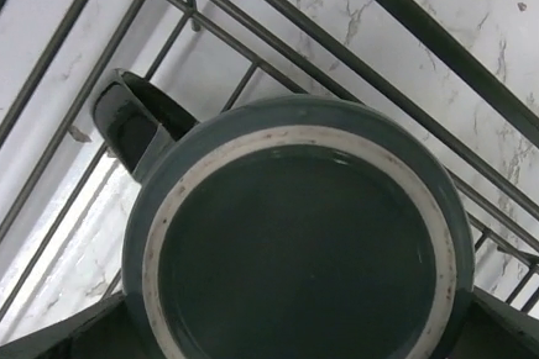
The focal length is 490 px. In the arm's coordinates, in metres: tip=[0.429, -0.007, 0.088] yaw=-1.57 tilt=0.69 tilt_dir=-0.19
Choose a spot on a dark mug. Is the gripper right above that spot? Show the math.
Dark mug: pixel (299, 252)
Going straight down, the gripper lands at: (297, 290)
Gap right in the picture ≈ -0.003 m
Gap up in the picture ≈ 0.019 m
Picture right, in the arm's axes = (cos(yaw), sin(yaw)) = (cos(-1.57), sin(-1.57)) = (0.001, -1.000)
Picture up, in the arm's axes = (-sin(yaw), cos(yaw)) = (1.000, 0.001)
Move = gap right × picture right + gap up × picture up = -0.003 × (0.001, -1.000) + 0.019 × (1.000, 0.001) = (0.019, 0.003) m
New position = tip + move = (0.429, -0.007) + (0.019, 0.003) = (0.448, -0.004) m
Distance to move = √(0.019² + 0.003²) = 0.019 m
Lined up (within 0.02 m)? 0.019 < 0.02, so yes
